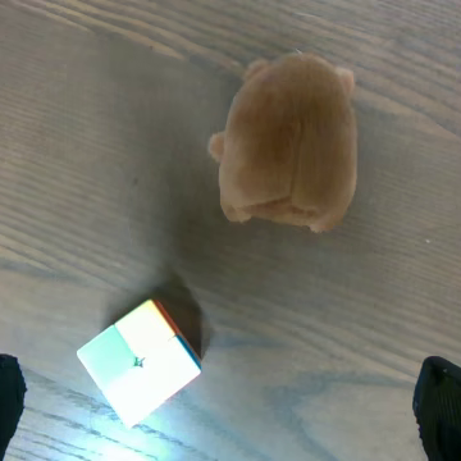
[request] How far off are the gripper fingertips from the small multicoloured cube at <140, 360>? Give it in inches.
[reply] The distance from the fingertips to the small multicoloured cube at <140, 360> is 5 in.
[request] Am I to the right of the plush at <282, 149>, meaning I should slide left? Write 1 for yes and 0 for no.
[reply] 0
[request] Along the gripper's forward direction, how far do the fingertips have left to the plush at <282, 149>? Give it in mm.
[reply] The along-axis distance from the fingertips to the plush at <282, 149> works out to 153 mm.
